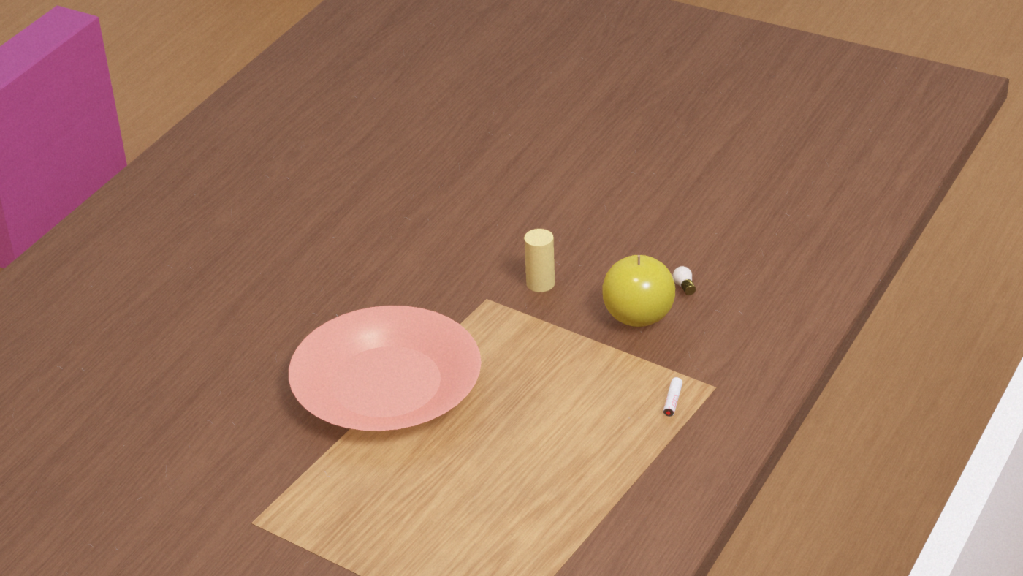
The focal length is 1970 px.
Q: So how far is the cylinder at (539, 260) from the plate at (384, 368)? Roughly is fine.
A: 0.2 m.
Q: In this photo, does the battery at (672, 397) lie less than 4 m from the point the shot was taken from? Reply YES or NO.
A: YES.
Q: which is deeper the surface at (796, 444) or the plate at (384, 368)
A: The surface at (796, 444).
